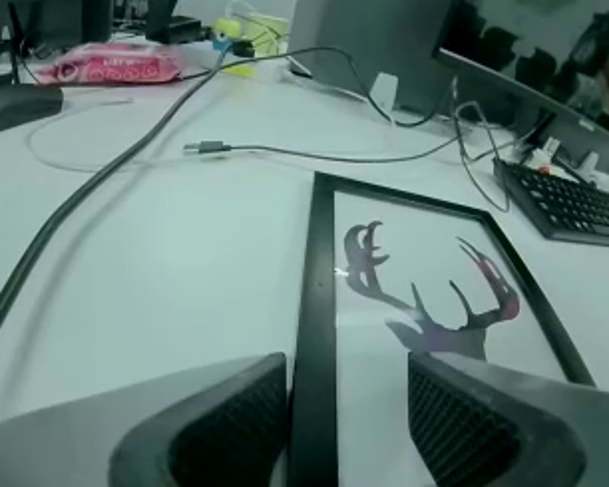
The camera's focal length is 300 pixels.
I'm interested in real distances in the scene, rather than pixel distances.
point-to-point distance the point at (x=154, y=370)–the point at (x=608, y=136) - 0.66 m
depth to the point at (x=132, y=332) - 0.11 m
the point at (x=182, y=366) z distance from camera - 0.11 m
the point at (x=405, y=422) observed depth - 0.11 m
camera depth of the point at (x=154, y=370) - 0.11 m
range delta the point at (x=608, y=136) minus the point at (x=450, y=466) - 0.27 m
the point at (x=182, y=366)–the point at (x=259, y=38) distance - 0.63 m
